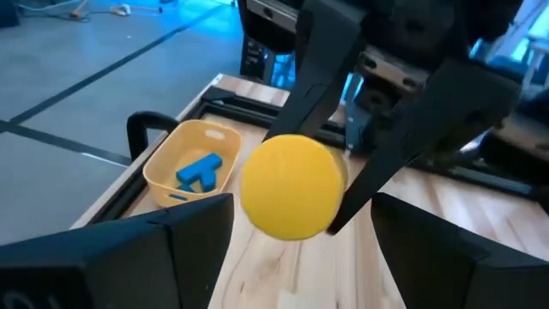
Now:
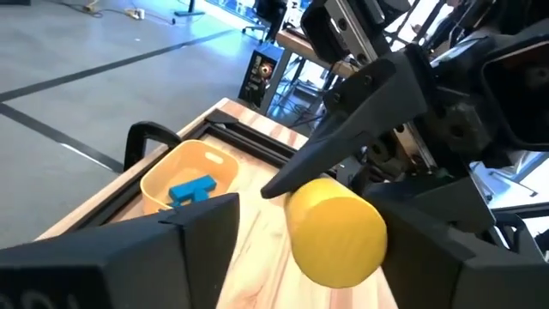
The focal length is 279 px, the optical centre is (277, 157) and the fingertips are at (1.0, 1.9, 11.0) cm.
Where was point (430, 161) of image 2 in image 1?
[423, 76]
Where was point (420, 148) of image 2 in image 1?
[404, 69]
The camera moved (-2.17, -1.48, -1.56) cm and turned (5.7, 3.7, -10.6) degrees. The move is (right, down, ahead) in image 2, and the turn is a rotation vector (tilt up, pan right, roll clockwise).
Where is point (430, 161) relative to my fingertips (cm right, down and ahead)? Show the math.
Same point in image 1: (423, 76)
Lens distortion: small
Corrected for the turn = (423, 76) rotated by (-5.7, -3.7, 10.6) degrees = (408, 132)
Shift in y = 132 − 161 = -29 px
Pixels from centre = 132 − 157 = -25 px
Depth = (focal length × move down − pixels from centre × move ahead) / shift = (279 × (-1.48) − (-25) × (-1.56)) / (-29) = (-412.92 − 39) / (-29) = -451.92 / (-29) = 15.6 cm
Right of the camera = (x − centre x) × depth / focal length = (430 − 277) × 15.6 / 279 = 8.6 cm
Down from the camera = (y − centre y) × depth / focal length = (161 − 157) × 15.6 / 279 = 0.2 cm
From the fingertips = (right, down, depth) − fingertips = (8.6, 0.2, 15.6) − (1.0, 1.9, 11.0) = (7.6, -1.7, 4.6) cm
If I closed now, would that point be between the fingertips? no
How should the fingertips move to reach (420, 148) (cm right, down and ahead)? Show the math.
Same point in image 1: (404, 69)
Lens distortion: small
Corrected for the turn = (404, 69) rotated by (-5.7, -3.7, 10.6) degrees = (391, 122)
Shift in x = 391 − 420 = -29 px
Pixels from centre = 391 − 277 = 114 px
Depth = (focal length × move right − pixels from centre × move ahead) / shift = (279 × (-2.17) − 114 × (-1.56)) / (-29) = (-605.43 − (-177.84)) / (-29) = -427.59 / (-29) = 14.7 cm
Right of the camera = (x − centre x) × depth / focal length = (420 − 277) × 14.7 / 279 = 7.5 cm
Down from the camera = (y − centre y) × depth / focal length = (148 − 157) × 14.7 / 279 = -0.5 cm
From the fingertips = (right, down, depth) − fingertips = (7.5, -0.5, 14.7) − (1.0, 1.9, 11.0) = (6.5, -2.4, 3.7) cm
If I closed now, would that point be between the fingertips? no
